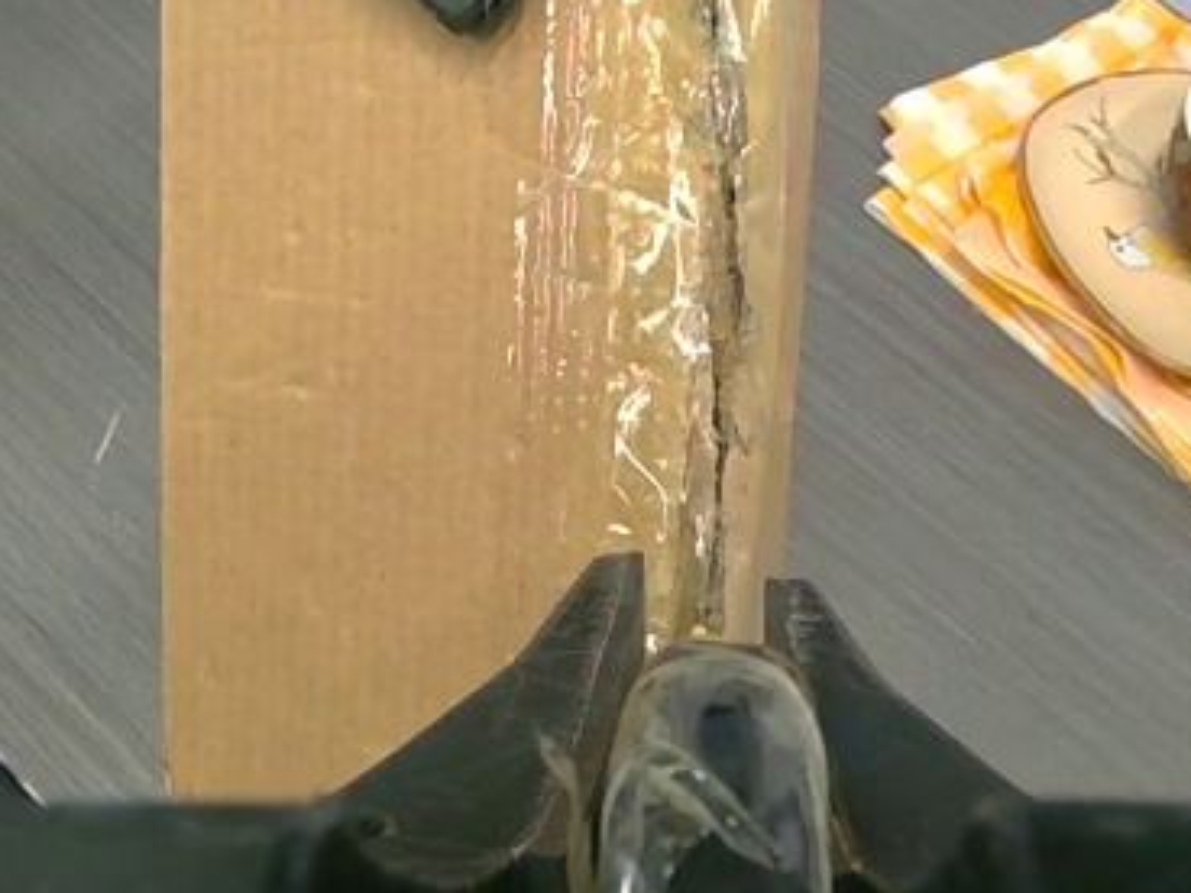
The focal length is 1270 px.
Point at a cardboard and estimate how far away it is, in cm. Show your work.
Location: (474, 360)
Edges: (163, 239), (804, 239)
Apparent size = 804 - 163 = 641 px
True size ~ 10.1 cm
Distance = focal length * true size / apparent size = 1270 * 10.1 / 641 = 20.0 cm
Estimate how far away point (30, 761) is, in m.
0.428
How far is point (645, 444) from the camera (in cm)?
19.0
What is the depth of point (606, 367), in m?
0.190
